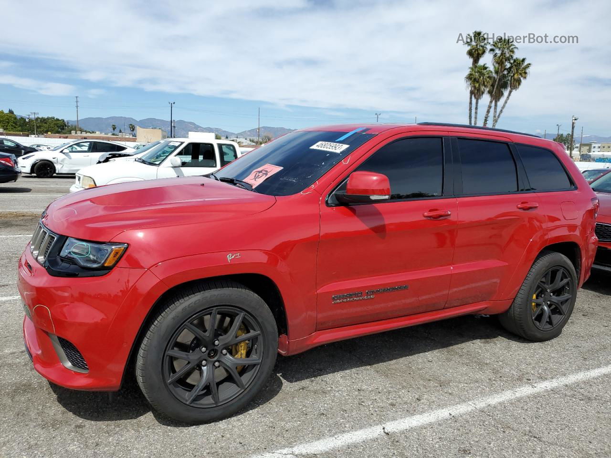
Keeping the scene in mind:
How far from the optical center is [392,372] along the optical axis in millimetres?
3615

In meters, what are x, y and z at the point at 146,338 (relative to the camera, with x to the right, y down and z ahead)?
(-0.85, 0.59, 2.60)

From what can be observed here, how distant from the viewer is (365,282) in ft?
10.6

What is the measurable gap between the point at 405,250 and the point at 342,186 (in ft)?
2.13

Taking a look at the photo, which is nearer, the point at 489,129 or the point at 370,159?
the point at 370,159

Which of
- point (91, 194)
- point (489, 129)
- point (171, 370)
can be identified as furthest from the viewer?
point (489, 129)

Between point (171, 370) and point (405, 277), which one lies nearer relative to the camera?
point (171, 370)

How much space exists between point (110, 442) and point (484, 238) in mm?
2903

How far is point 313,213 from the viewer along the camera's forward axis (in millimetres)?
3027

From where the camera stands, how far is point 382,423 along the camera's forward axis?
2.94 meters

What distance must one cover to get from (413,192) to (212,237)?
1551 mm

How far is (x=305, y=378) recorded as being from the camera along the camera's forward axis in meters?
3.48

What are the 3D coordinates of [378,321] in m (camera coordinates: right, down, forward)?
(0.51, 0.65, 3.41)

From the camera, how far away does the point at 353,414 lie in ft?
9.91

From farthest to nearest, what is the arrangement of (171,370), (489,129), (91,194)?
(489,129), (91,194), (171,370)

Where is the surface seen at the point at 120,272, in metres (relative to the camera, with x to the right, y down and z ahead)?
(-0.95, 0.22, 2.49)

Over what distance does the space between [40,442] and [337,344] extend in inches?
89.5

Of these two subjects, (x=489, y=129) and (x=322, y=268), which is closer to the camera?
(x=322, y=268)

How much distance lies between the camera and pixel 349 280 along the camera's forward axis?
3.20 m

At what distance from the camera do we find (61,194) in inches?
521

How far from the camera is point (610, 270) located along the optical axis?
5.71m

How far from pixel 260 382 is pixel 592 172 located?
1127 cm

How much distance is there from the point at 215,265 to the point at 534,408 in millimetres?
2300
